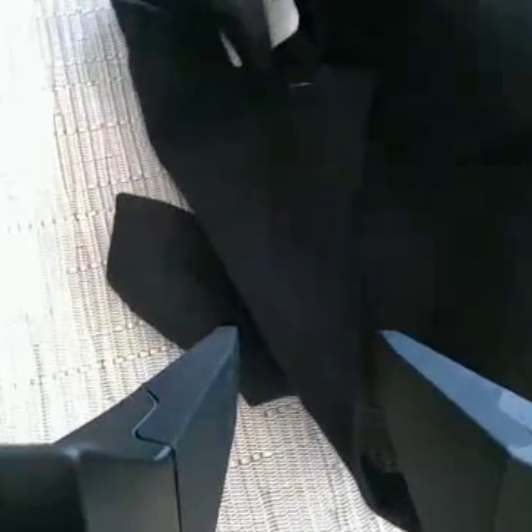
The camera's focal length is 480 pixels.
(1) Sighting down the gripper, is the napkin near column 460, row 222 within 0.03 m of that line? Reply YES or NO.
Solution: NO
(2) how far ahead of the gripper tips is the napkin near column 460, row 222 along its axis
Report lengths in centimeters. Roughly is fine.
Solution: 6 cm
